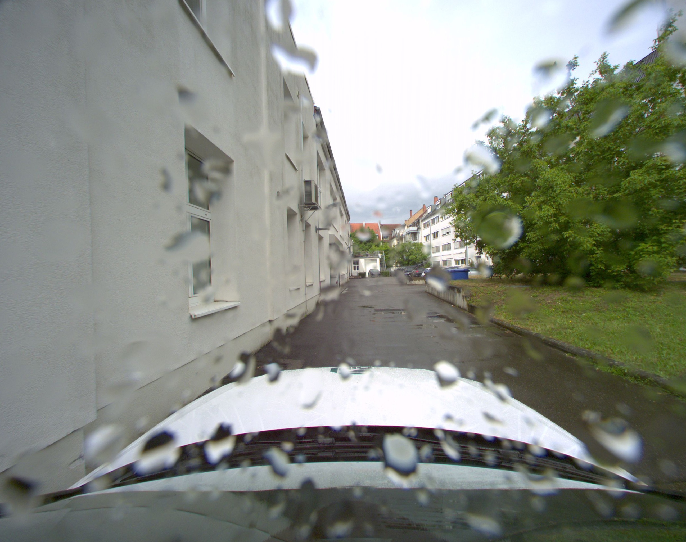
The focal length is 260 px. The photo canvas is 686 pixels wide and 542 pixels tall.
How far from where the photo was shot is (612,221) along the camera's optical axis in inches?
297

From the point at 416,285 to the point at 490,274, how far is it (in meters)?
7.54

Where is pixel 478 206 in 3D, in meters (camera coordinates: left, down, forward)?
(-5.65, -2.67, 11.08)

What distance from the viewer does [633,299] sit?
662cm

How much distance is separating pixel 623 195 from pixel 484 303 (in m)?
4.64

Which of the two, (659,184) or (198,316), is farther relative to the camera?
(659,184)

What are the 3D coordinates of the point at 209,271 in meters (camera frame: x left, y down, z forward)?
(2.11, 0.03, 3.93)

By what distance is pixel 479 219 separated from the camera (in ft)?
32.5

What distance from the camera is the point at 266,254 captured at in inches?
214

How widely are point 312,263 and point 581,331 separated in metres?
8.02

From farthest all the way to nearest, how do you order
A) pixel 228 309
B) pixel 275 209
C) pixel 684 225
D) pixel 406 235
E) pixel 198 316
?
pixel 406 235 → pixel 684 225 → pixel 275 209 → pixel 228 309 → pixel 198 316

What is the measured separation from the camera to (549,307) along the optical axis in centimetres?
720

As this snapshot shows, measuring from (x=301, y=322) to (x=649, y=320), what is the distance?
813cm

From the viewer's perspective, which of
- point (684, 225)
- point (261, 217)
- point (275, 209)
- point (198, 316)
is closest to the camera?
point (198, 316)

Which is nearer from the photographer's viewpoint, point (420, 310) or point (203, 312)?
point (203, 312)

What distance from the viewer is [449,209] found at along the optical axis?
38.4 ft

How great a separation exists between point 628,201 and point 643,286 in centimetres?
264

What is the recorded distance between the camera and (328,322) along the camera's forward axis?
774 centimetres

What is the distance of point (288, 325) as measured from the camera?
6.80m

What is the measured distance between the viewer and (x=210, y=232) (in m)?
4.12

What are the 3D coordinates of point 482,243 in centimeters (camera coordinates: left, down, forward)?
(-636, -120, 1216)

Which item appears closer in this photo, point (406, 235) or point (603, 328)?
point (603, 328)

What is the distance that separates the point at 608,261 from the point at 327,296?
38.6 feet
